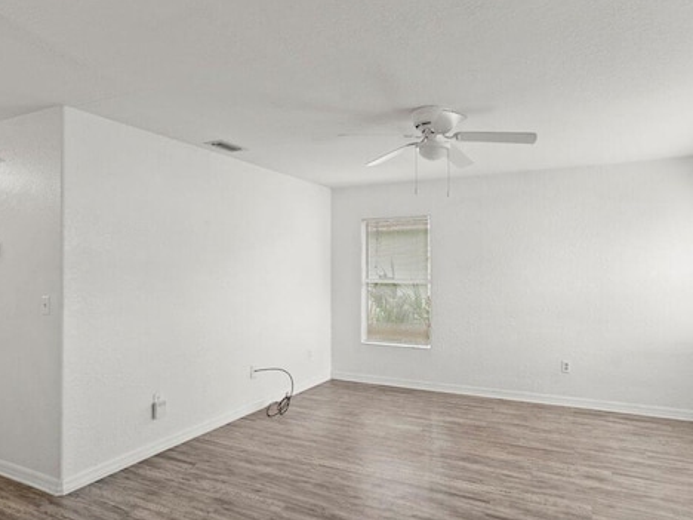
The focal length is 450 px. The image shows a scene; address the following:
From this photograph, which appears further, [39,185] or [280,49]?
[39,185]

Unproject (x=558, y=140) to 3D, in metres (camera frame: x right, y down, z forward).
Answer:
(1.74, -0.98, 3.53)

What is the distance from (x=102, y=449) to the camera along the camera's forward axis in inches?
126

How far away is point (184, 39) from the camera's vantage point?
2.11 m

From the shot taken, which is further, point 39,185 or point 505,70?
point 39,185

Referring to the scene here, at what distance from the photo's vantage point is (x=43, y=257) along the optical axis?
3.07 meters

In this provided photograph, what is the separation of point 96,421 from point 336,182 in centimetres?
346

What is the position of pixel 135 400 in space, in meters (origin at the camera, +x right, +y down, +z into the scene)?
(-1.53, 1.03, 3.43)

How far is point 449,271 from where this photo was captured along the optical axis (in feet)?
16.9

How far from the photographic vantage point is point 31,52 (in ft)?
7.53

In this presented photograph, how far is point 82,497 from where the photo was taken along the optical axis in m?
2.91

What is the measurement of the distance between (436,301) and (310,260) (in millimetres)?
1592

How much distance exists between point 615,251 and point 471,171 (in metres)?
1.67

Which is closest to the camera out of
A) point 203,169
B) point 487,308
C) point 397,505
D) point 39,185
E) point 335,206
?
point 397,505

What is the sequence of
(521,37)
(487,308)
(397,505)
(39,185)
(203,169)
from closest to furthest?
(521,37) < (397,505) < (39,185) < (203,169) < (487,308)

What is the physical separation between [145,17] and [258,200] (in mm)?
2789

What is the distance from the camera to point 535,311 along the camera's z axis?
4655 millimetres

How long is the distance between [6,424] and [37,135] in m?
1.95

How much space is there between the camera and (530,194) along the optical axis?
4688mm

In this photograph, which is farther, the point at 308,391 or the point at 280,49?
the point at 308,391

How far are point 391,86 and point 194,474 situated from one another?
2.85 m

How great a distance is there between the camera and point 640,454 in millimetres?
3234

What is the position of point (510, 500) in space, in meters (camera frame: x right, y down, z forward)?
(1.00, 1.46, 2.65)
